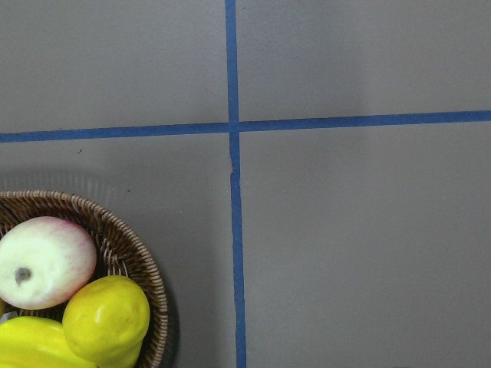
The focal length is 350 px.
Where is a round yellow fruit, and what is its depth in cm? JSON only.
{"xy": [106, 317], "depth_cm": 28.2}
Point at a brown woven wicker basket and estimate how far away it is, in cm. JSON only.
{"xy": [125, 256], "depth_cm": 34.7}
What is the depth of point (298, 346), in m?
0.358
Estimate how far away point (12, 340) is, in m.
0.307
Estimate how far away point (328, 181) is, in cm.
35.1
